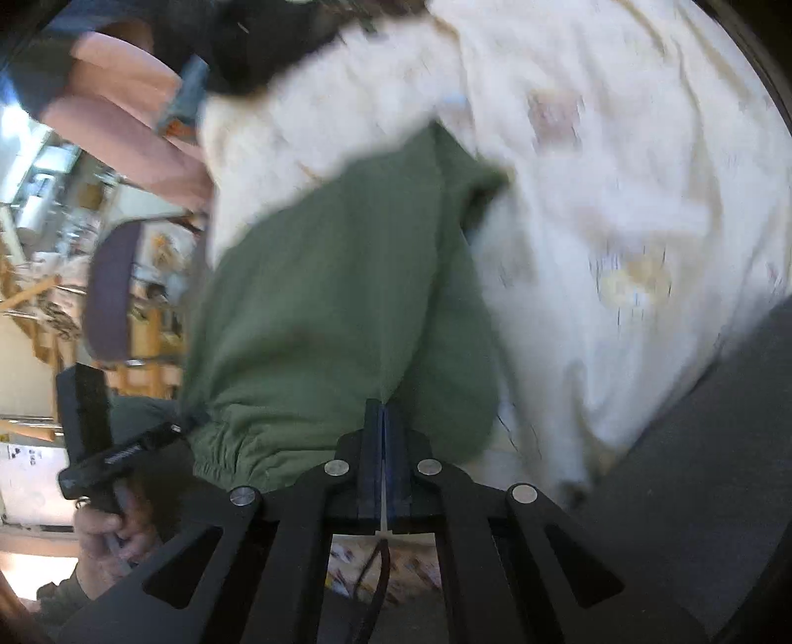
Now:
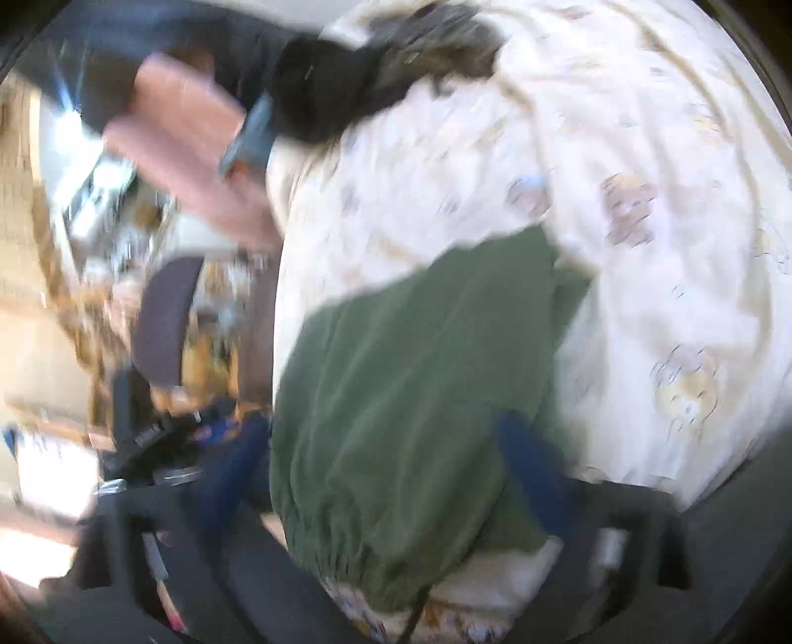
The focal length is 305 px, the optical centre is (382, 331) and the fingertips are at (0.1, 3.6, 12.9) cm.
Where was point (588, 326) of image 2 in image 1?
[511, 223]
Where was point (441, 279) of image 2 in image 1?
[343, 189]
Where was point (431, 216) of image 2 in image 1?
[356, 144]
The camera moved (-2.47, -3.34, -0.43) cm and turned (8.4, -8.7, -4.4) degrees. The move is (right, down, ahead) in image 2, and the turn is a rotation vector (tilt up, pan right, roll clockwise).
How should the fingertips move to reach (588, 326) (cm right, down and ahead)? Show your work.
Match in image 1: (511, 223)
Lens distortion: too large to triangulate
Depth by eye ≈ 17.8 cm
Right of the camera ≈ 14.4 cm
Down from the camera ≈ -0.3 cm
From the fingertips = (right, down, depth) − fingertips = (14.4, -0.3, 17.8) − (0.1, 3.6, 12.9) = (14.3, -3.9, 4.9) cm
Between the fingers? no
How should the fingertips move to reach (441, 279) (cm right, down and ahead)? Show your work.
Match in image 1: (343, 189)
Lens distortion: too large to triangulate
Depth by eye ≈ 22.2 cm
Right of the camera = (x − centre x) × depth / focal length = (441 − 382) × 22.2 / 305 = 4.3 cm
Down from the camera = (y − centre y) × depth / focal length = (279 − 331) × 22.2 / 305 = -3.8 cm
From the fingertips = (right, down, depth) − fingertips = (4.3, -3.8, 22.2) − (0.1, 3.6, 12.9) = (4.2, -7.4, 9.3) cm
Between the fingers? no
